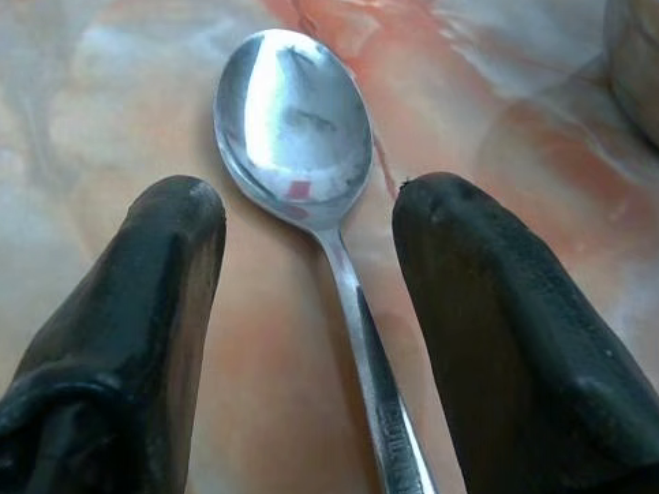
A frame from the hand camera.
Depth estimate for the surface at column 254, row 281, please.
The distance from the camera to the surface at column 254, row 281 is 119 millimetres.
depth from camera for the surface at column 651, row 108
The camera sees the surface at column 651, row 108 at a depth of 154 millimetres.
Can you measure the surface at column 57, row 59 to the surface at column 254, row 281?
From the surface at column 57, row 59 to the surface at column 254, row 281 it is 90 millimetres.
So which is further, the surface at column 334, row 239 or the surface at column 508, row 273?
Depth comparison of the surface at column 334, row 239 and the surface at column 508, row 273: the farther is the surface at column 334, row 239.
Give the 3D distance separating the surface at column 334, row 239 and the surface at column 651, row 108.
The distance of the surface at column 334, row 239 from the surface at column 651, row 108 is about 99 millimetres.
